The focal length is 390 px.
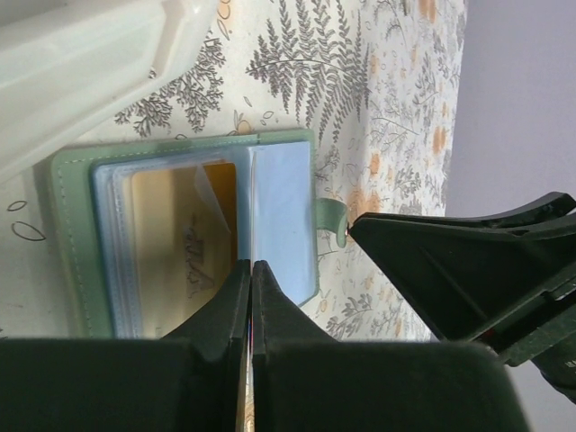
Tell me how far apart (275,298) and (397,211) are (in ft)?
1.08

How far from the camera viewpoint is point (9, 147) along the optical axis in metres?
0.07

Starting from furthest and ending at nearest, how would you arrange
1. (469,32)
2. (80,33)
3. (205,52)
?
1. (469,32)
2. (205,52)
3. (80,33)

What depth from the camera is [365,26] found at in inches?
11.67

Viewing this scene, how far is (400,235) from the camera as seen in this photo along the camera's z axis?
21.2 centimetres

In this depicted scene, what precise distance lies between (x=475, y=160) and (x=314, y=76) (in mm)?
506

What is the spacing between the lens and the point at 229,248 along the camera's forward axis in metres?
0.17

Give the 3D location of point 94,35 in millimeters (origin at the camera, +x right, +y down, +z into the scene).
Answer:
(-38, -35, 73)

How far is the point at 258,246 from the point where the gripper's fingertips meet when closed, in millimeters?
38

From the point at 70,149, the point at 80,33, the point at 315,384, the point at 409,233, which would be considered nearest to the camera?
the point at 315,384

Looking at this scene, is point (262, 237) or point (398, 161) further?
point (398, 161)

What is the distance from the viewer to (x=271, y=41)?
0.20 meters

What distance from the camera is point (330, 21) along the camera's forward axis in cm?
24.8

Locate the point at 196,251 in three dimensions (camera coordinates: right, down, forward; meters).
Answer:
(-0.036, 0.014, 0.150)

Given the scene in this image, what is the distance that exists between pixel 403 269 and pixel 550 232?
0.222 feet

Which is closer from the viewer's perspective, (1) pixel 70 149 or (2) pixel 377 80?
(1) pixel 70 149

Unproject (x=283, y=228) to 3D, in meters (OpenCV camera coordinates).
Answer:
(-0.003, 0.006, 0.201)

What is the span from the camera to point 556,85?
60.3 centimetres

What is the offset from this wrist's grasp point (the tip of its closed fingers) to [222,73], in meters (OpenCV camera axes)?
(-0.015, -0.083, 0.020)

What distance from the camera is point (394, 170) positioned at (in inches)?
15.33

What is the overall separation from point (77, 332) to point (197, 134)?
0.09 m

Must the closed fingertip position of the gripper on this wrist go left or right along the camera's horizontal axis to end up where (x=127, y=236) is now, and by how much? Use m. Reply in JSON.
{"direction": "left", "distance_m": 0.039}

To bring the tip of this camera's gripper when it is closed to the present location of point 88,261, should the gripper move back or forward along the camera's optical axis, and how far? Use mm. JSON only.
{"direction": "back", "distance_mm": 32}

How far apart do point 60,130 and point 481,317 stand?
20.0cm

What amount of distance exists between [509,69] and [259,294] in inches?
26.94

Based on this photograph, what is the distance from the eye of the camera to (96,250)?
0.12 metres

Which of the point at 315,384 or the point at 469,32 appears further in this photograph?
the point at 469,32
